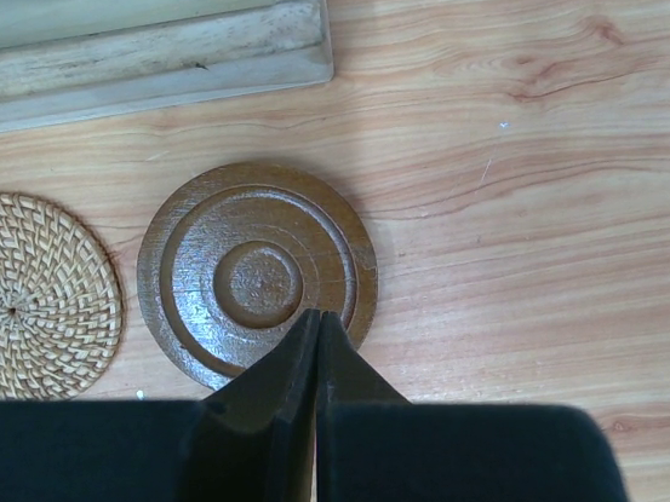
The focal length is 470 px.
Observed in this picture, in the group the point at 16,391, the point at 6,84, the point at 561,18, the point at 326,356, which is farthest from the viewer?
the point at 16,391

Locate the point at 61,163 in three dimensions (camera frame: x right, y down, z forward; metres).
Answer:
(-0.128, -0.041, 0.221)

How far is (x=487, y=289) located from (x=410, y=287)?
0.04m

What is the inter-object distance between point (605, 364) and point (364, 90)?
171 mm

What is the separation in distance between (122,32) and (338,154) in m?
0.10

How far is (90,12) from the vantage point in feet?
0.68

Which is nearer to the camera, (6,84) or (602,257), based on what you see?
(6,84)

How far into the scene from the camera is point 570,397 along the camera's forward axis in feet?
0.73

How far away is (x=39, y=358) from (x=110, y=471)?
239 mm

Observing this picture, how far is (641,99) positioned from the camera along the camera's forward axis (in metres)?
0.20

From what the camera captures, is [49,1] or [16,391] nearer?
[49,1]

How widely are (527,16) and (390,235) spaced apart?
112 mm

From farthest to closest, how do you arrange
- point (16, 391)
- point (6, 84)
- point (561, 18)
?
point (16, 391), point (561, 18), point (6, 84)

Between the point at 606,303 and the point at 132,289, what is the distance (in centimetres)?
22.4

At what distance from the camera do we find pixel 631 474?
0.22 meters

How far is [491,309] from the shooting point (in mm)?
219

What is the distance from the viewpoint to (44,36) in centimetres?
21.0

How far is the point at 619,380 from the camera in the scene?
0.22 m

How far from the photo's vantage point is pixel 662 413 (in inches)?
8.67

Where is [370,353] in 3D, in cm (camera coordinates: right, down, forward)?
(1.7, 4.9, 22.4)

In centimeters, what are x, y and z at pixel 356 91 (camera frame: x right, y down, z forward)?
(1.0, -7.1, 21.1)

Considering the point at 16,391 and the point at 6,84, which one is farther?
the point at 16,391

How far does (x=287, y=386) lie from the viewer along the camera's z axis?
0.09 meters
